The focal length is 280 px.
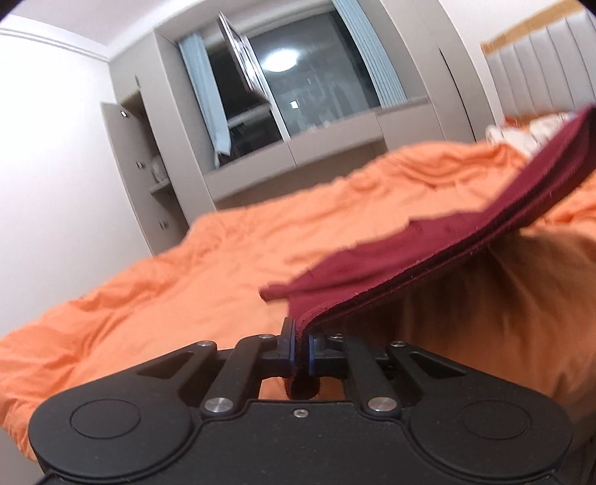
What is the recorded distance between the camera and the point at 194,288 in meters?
0.750

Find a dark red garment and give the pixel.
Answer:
(428, 254)

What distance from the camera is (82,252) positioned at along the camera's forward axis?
1302 mm

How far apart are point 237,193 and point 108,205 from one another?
3.353 ft

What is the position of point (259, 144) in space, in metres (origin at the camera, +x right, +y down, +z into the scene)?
(-0.443, -1.140, 2.653)

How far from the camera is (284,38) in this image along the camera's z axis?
2.298m

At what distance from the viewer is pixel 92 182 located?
1474mm

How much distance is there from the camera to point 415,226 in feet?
1.957

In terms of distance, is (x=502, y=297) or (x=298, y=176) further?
(x=298, y=176)

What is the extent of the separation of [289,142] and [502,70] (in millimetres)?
1552

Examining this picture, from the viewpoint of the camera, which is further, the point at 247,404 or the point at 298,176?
the point at 298,176

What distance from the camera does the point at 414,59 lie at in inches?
62.95

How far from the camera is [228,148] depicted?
2083 mm

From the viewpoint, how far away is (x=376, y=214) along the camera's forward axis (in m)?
0.826

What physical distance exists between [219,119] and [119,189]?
1.060 metres

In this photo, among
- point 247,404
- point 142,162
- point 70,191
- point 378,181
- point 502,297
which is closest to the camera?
point 247,404

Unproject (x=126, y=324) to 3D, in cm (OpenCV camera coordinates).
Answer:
(-40.3, 15.3, 53.2)

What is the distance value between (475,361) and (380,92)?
2530 millimetres
